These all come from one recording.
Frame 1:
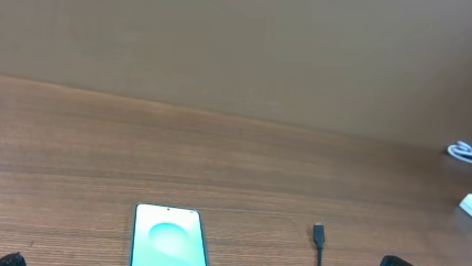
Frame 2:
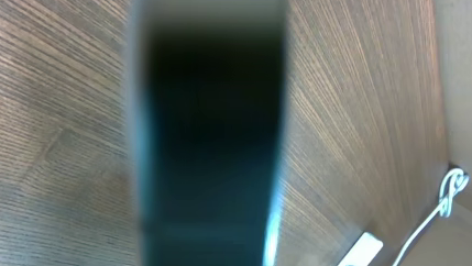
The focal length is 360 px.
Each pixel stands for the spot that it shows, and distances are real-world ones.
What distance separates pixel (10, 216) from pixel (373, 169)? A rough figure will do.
43 centimeters.
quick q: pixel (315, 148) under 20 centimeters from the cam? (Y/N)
N.
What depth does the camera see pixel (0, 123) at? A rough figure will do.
16 centimeters.
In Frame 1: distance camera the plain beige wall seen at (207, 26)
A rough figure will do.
58 centimeters.
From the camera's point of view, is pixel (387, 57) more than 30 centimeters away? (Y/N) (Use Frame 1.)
Y.
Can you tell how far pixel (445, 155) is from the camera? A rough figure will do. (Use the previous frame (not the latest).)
85 centimeters.
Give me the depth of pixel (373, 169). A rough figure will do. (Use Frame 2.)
48 centimeters.
